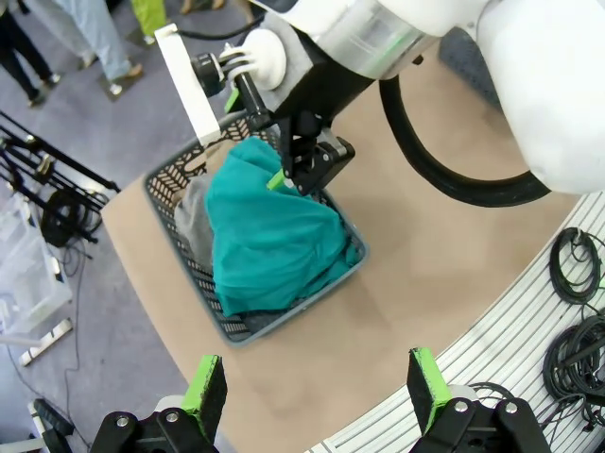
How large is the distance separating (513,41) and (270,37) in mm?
136

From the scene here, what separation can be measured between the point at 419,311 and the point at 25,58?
2929 mm

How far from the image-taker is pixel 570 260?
63.3 cm

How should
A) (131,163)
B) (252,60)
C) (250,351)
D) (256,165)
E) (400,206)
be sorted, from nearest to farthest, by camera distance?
1. (252,60)
2. (256,165)
3. (250,351)
4. (400,206)
5. (131,163)

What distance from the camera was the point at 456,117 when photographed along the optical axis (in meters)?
0.617

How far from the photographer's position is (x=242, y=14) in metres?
1.978

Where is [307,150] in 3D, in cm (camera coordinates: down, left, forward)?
(-6.3, -0.6, 28.0)

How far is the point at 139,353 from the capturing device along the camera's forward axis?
1.403 metres

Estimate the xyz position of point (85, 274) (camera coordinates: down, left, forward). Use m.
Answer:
(0.246, 1.121, 1.535)

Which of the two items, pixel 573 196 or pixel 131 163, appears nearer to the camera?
pixel 573 196

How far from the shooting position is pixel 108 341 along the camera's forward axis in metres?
1.427

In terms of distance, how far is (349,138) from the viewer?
2.047ft

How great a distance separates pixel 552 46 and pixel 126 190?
0.709 metres

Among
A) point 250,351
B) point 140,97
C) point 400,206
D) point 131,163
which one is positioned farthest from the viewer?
point 140,97

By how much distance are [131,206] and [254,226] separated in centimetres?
36.1

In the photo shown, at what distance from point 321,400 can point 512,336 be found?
1.433ft

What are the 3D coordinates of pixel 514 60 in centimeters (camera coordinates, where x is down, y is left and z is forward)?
(-8.2, -10.6, 13.2)

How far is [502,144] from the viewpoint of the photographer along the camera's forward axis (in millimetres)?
591

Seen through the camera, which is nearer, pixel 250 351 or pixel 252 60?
pixel 252 60

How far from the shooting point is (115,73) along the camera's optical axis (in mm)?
1752

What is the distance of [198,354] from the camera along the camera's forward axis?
533mm

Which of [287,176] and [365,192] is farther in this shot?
[365,192]

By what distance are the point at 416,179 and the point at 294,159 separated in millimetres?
369
